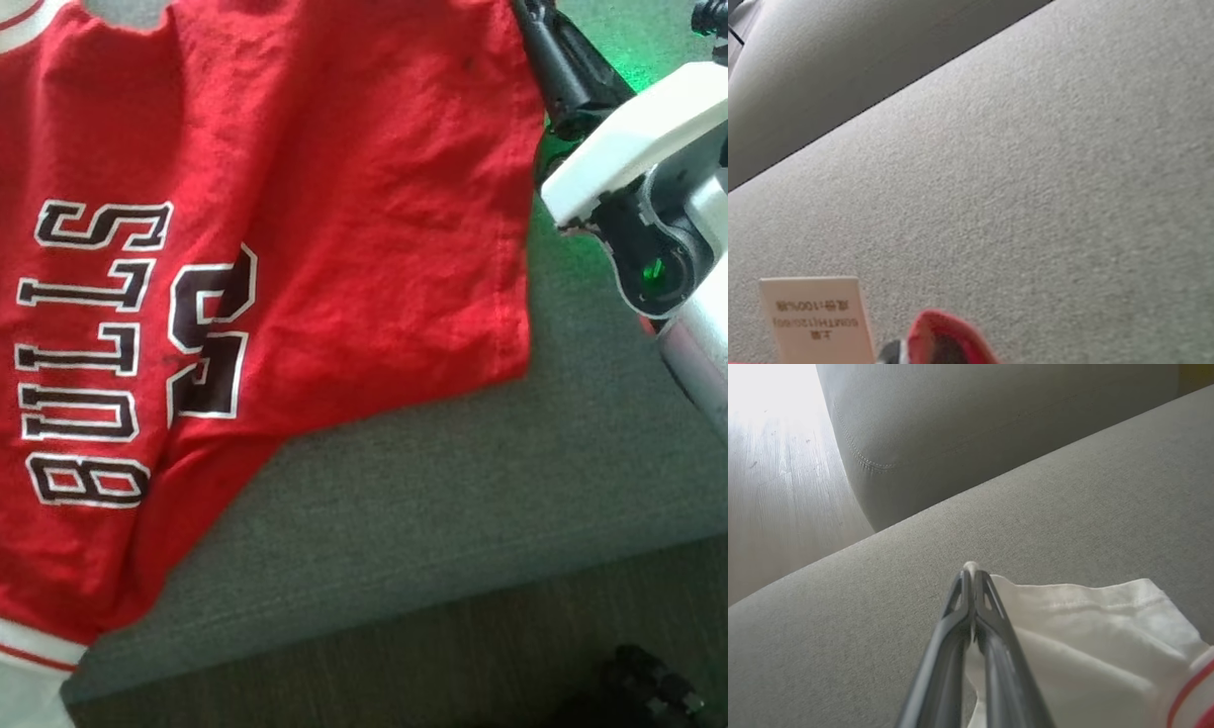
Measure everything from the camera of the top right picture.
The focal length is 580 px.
Input: In this picture, how far from the camera is the point at (784,17)? Roughly is fine.
Output: 65 cm
Input: Guess how far the point at (831,211) is from the lens. Roughly is fine.
Output: 26 cm
Input: How far away from the viewer does the point at (1083,348) sit? Roughly is fine.
Output: 14 cm
Input: The point at (1035,134) — depth? Roughly is fine.
Output: 21 cm
Input: Give the depth of the point at (980,7) relative to the camera. Roughly is fine.
Output: 44 cm
